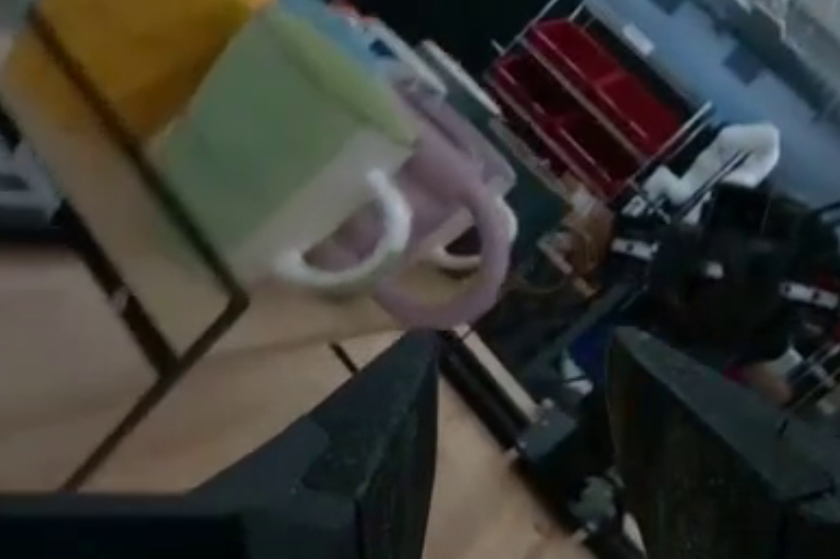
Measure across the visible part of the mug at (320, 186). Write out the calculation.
Real span: about 10.3 cm
Edges: (195, 92), (404, 249)
Span in pixels = sqrt((404 - 195)^2 + (249 - 92)^2) = 261 px
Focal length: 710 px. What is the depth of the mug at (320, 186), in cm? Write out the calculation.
Distance = focal length * real span / span in pixels = 710 * 10.3 / 261 = 28.0 cm
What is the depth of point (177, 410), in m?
0.451
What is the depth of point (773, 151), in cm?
247.8
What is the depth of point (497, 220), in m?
0.370
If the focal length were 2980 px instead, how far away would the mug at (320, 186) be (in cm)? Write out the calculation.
Distance = focal length * real span / span in pixels = 2980 * 10.3 / 261 = 117.6 cm
